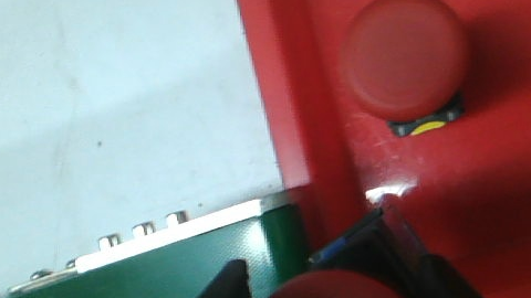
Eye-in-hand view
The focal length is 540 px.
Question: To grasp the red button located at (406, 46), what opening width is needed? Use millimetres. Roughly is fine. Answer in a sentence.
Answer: To grasp the red button located at (406, 46), the gripper must open about 37 mm.

